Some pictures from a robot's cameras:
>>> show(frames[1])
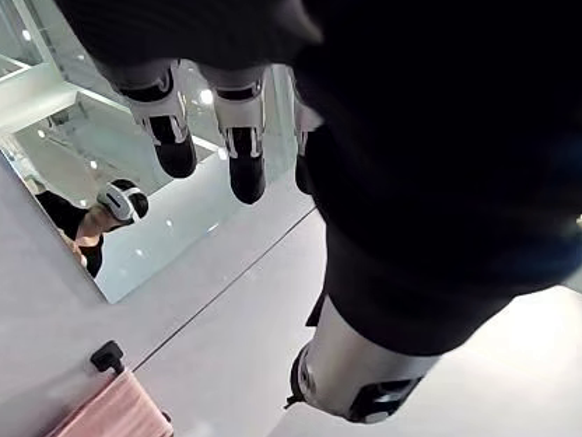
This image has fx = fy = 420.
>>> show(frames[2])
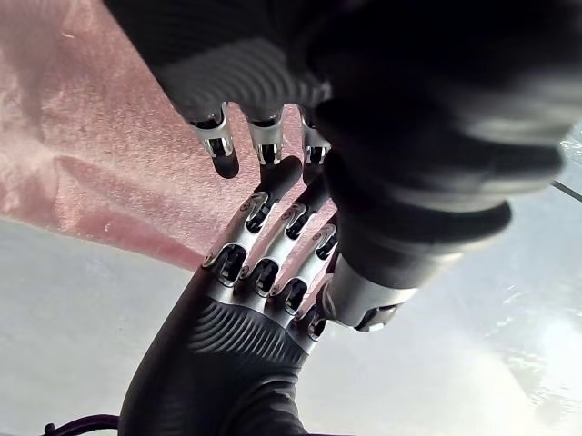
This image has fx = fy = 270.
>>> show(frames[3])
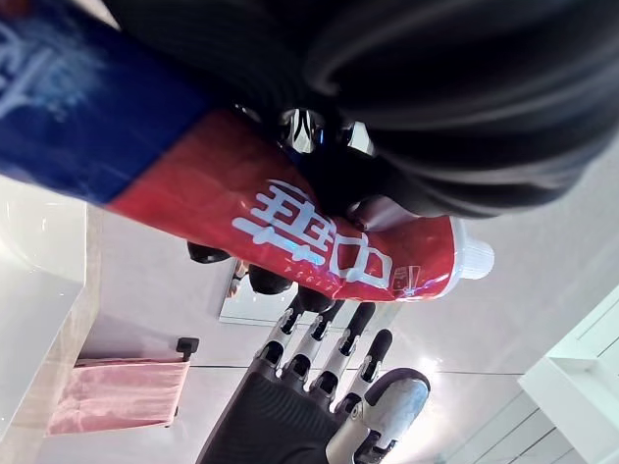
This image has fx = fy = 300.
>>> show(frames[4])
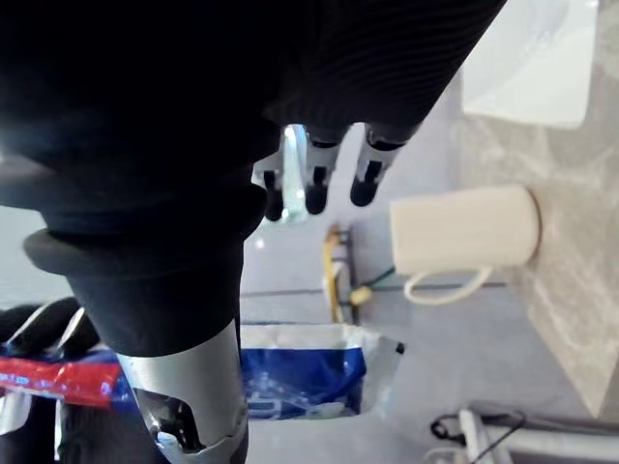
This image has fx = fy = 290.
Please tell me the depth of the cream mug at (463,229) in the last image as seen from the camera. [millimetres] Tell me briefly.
Somewhere near 283 mm.

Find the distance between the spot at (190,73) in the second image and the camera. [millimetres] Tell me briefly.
About 74 mm.

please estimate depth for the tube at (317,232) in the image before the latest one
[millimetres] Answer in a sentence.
It's about 90 mm away.

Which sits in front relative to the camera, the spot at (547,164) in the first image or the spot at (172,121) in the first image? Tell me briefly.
The spot at (547,164) in the first image.

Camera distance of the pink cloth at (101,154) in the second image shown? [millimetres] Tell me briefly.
Roughly 256 mm.

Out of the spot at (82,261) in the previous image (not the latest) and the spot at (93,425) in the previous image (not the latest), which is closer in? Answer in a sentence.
The spot at (82,261) in the previous image (not the latest) is closest.

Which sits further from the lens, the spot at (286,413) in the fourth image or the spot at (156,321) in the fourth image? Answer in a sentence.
The spot at (286,413) in the fourth image is more distant.

